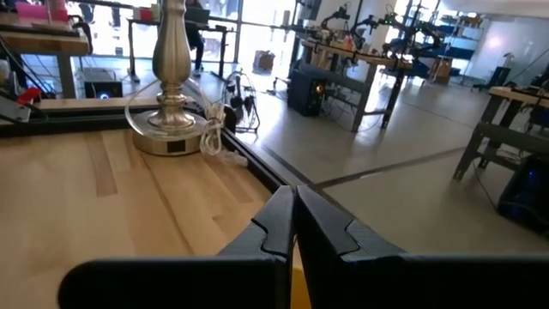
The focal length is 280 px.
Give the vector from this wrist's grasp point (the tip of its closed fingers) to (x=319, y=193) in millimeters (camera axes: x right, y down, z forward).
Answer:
(321, 275, 1869)

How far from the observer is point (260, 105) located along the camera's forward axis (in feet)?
11.90

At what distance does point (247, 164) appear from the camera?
0.44 metres

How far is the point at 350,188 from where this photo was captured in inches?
82.80

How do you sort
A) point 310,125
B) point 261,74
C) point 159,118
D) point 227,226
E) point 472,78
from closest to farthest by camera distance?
point 227,226
point 159,118
point 310,125
point 261,74
point 472,78

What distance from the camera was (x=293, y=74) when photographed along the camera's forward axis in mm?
3539

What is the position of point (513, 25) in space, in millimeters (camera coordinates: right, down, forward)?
(4153, -2184, 4752)

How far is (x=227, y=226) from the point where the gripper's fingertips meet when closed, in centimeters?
23.0

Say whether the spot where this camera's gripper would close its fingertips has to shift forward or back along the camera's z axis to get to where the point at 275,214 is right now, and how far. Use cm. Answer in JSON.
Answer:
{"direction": "back", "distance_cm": 3.0}

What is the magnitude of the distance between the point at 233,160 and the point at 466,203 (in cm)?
235.2

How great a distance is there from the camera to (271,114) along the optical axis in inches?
131.94

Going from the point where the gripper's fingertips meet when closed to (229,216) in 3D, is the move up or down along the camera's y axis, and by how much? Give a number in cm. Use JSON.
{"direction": "down", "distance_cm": 5.9}

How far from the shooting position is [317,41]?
3434mm

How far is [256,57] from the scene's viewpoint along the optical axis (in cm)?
487.9

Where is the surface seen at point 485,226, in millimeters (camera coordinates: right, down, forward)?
(1475, 514, 1911)

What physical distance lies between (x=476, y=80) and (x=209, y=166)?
20.510 feet

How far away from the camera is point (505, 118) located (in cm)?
234.1

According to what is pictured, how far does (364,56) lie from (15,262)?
3.27 metres

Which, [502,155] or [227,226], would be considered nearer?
[227,226]

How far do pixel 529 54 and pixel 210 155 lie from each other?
6352 millimetres

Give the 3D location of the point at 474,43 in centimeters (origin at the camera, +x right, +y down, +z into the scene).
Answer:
(369.1, -198.4, 502.5)

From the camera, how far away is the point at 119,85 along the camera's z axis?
1.96m

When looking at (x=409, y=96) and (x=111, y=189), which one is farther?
(x=409, y=96)

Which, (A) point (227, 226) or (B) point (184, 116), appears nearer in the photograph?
(A) point (227, 226)

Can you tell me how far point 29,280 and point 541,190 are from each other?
2.67 m

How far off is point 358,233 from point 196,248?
249 mm

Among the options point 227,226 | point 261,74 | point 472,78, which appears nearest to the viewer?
point 227,226
